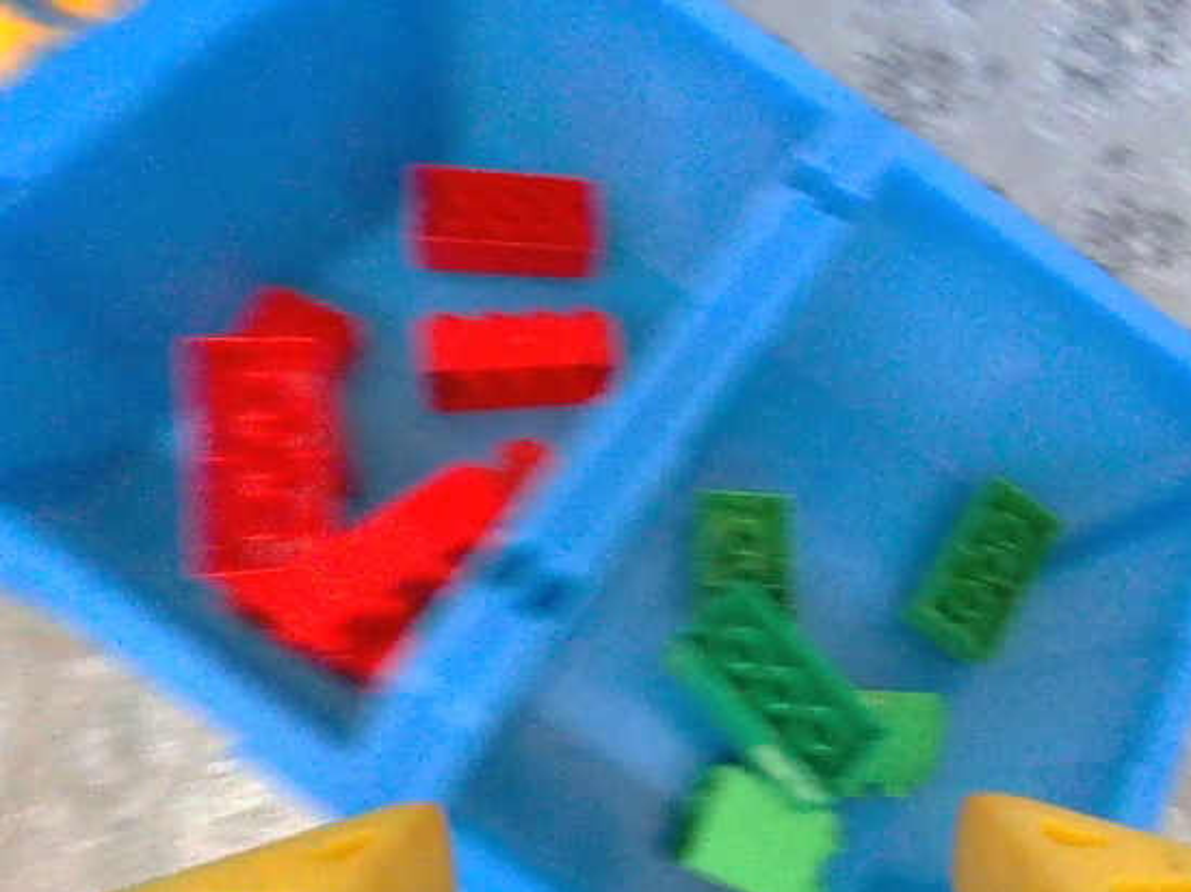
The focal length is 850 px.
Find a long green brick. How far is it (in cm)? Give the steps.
Position in the image: (782, 702)
Edge pixels: (699, 611), (854, 783)
Span in the image = √((854 - 699)² + (783 - 611)²) = 232 px
True span ≈ 6.6 cm
Distance from the camera = focal length × true span / span in the image = 850 × 6.6 / 232 = 24.2 cm
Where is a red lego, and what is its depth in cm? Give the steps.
Position in the image: (483, 221)
Edge pixels: (414, 217), (595, 226)
Span in the image = √((595 - 414)² + (226 - 217)²) = 181 px
True span ≈ 6.5 cm
Distance from the camera = focal length × true span / span in the image = 850 × 6.5 / 181 = 30.5 cm
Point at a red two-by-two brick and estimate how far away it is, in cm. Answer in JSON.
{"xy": [349, 596], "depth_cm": 21.6}
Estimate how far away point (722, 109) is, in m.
0.258
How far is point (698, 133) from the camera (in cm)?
27.0
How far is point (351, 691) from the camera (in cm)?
25.4
